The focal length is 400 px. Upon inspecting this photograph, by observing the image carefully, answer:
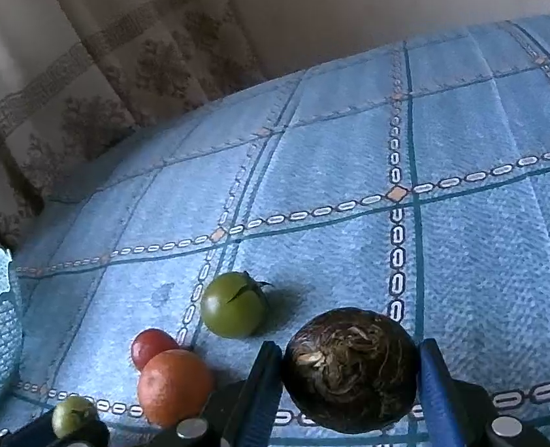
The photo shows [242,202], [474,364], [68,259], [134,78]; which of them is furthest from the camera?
[134,78]

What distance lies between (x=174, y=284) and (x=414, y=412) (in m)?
0.182

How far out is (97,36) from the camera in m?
0.633

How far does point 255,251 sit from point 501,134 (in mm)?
171

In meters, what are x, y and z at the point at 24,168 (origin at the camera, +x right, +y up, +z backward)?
(-0.372, 0.084, -0.506)

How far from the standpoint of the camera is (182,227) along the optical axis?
312 millimetres

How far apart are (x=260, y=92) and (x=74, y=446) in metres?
0.459

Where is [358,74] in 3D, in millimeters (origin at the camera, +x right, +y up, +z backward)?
(81, 155, -389)

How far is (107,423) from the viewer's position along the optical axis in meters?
0.203

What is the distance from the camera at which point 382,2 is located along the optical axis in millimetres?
910

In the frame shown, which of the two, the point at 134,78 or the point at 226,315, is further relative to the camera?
the point at 134,78

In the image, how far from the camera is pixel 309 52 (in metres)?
1.063

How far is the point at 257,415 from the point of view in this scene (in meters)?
0.089

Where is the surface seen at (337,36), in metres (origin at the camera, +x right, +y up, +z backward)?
(0.152, 0.513, -1.009)

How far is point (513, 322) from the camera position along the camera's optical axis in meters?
0.137

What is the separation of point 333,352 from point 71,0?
0.739 metres

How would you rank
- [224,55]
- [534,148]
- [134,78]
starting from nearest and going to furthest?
1. [534,148]
2. [134,78]
3. [224,55]

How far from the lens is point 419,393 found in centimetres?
10.4

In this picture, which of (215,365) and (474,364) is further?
(215,365)

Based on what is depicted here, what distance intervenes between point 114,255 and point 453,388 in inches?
12.01

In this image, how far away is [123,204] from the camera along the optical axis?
0.391 metres

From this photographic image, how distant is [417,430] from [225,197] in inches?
8.89

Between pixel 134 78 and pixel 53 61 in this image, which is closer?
pixel 53 61
